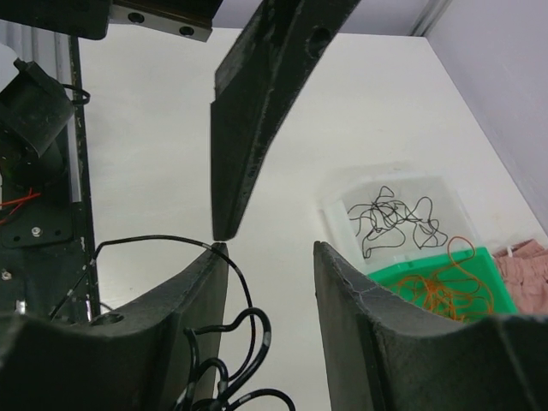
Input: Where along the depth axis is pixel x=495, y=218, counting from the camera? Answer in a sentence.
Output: From where the picture was taken, pixel x=495, y=218 is about 0.617 meters away.
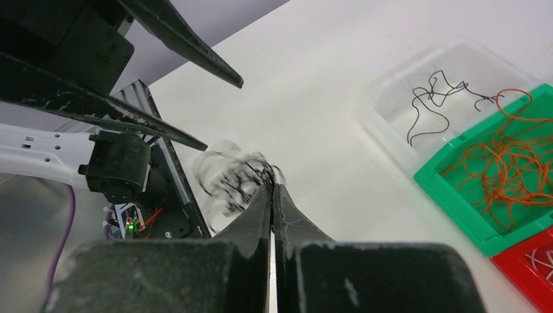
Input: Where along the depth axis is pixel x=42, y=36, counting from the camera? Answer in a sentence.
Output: From where the picture was taken, pixel x=42, y=36 is about 0.133 meters away.
